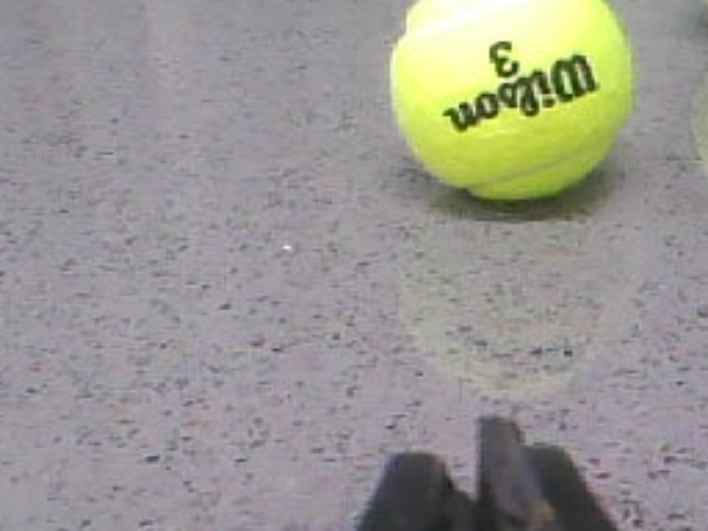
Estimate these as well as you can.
Question: What's the range from the camera to the point at (167, 194)? Answer in a sentence.
Answer: Measured from the camera, the point at (167, 194) is 40.6 cm away.

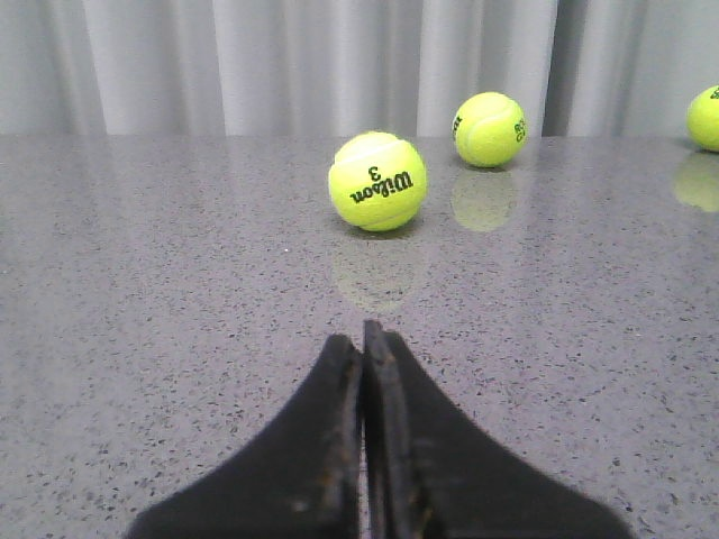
Question: What's the range from the camera to the point at (428, 472)? Answer in a sentence.
Answer: Measured from the camera, the point at (428, 472) is 6.7 cm away.

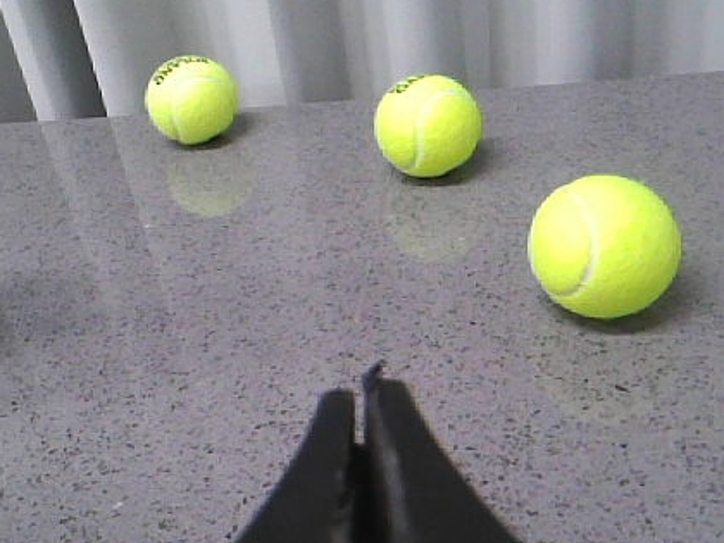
Question: What's the range from the camera to the point at (259, 135)? Answer in a sentence.
Answer: Measured from the camera, the point at (259, 135) is 64.6 cm away.

